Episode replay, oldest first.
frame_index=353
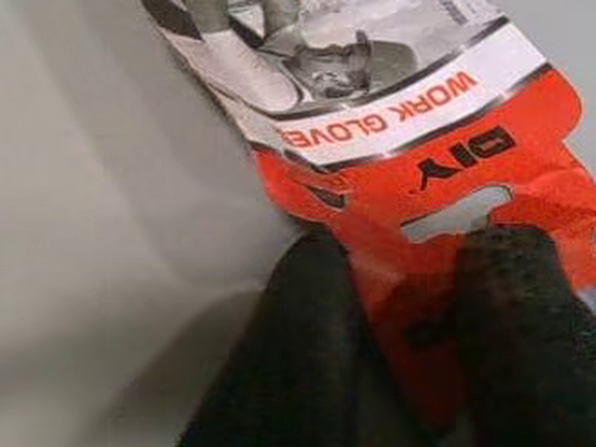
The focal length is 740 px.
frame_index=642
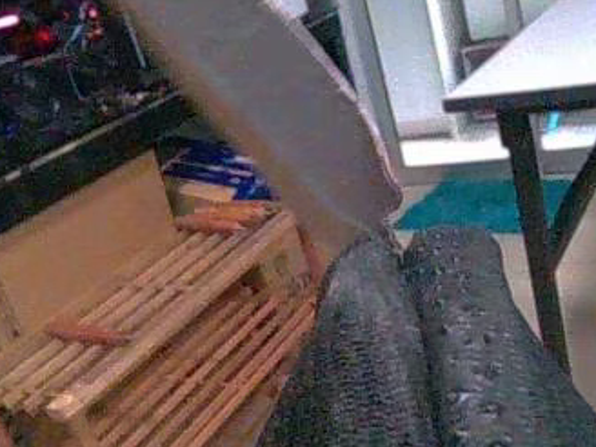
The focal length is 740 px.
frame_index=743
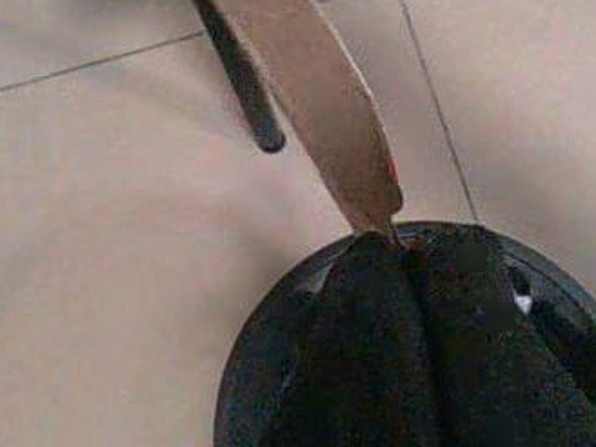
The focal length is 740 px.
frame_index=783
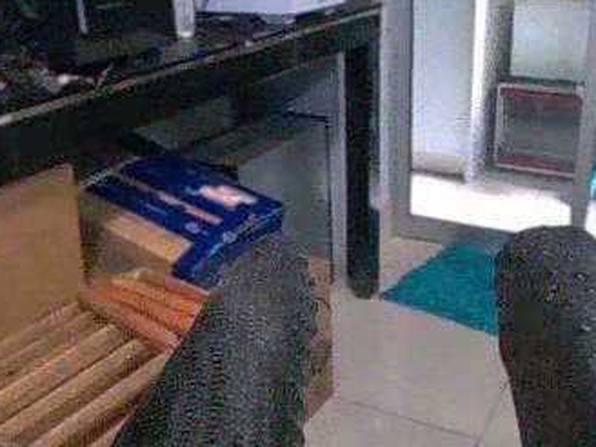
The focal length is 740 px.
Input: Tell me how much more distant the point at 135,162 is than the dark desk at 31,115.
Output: Depth difference is 30.9cm.
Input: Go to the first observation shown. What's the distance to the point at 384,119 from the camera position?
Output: Maybe 12.0cm.
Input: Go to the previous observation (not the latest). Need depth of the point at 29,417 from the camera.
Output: I'd estimate 68.4cm.
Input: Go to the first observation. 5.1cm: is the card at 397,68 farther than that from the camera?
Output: yes
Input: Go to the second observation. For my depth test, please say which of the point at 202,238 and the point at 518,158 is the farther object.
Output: The more distant is the point at 202,238.
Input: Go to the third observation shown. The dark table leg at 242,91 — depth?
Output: Roughly 63.7cm.
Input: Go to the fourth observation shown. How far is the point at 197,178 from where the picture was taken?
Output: I'd estimate 112.8cm.
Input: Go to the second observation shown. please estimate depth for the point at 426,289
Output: 7.9cm or so.
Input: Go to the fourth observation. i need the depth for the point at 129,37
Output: Approximately 94.4cm.
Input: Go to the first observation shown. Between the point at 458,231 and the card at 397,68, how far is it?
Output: roughly 3.2cm
